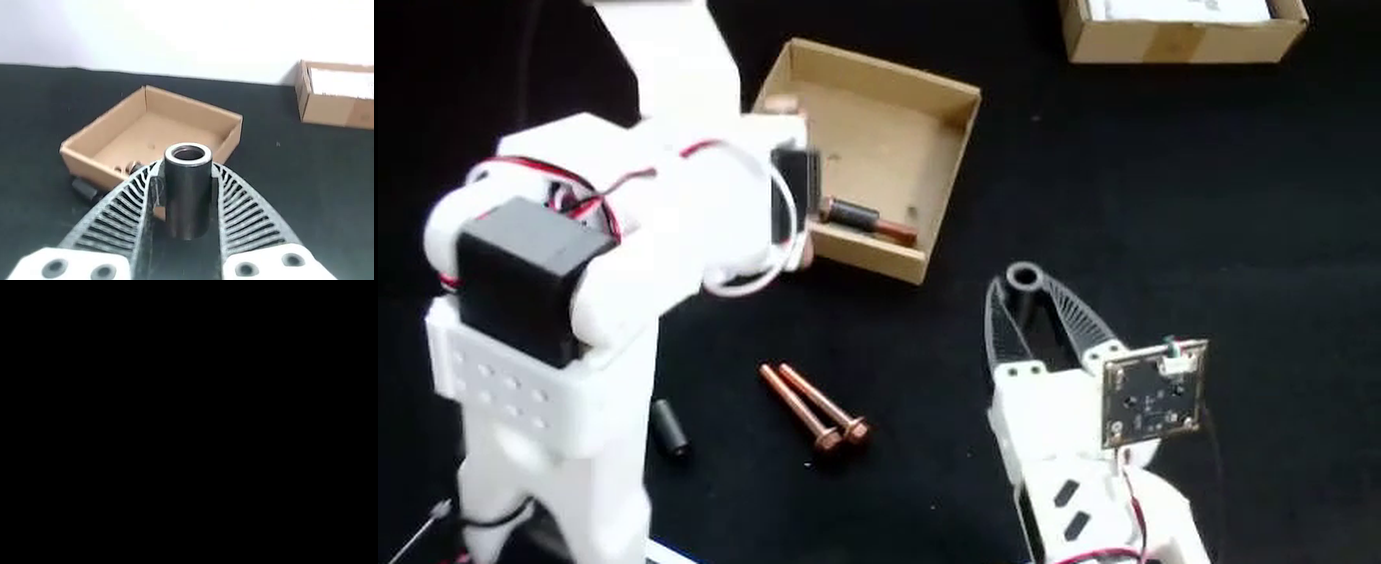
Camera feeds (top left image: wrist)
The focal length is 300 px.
<question>gripper aperture needed for the sleeve @ (x=187, y=195), in centimeters?</question>
<answer>1.9</answer>
<question>The length of the sleeve @ (x=187, y=195) is what, in centimeters?</question>
<answer>4.1</answer>
<question>From the camera, how far is the sleeve @ (x=187, y=195), in centimeters?</question>
<answer>11.8</answer>
